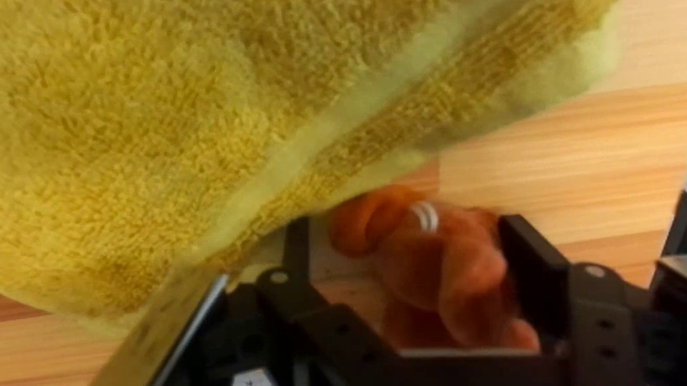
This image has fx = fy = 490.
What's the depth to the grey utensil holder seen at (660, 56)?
no grey utensil holder in view
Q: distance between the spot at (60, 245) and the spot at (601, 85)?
166 millimeters
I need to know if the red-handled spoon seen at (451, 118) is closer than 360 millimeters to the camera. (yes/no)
no red-handled spoon in this image
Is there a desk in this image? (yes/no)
yes
